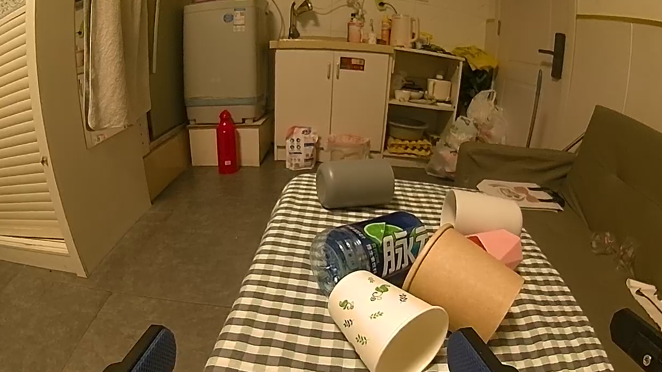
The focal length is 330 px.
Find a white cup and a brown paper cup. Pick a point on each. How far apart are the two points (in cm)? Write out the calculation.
White cup: pixel (396, 331), depth: about 20.0 cm
Brown paper cup: pixel (455, 275), depth: about 23.5 cm
Offset across the image: about 6.4 cm
Depth offset = 23.5 - 20.0 = 3.5 cm
Distance = sqrt(offset across the image^2 + depth offset^2) = sqrt(6.4^2 + 3.5^2) = 7.3 cm
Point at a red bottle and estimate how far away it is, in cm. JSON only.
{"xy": [228, 161], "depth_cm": 192.6}
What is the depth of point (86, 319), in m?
0.883
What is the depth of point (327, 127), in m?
2.001
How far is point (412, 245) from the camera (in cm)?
31.2
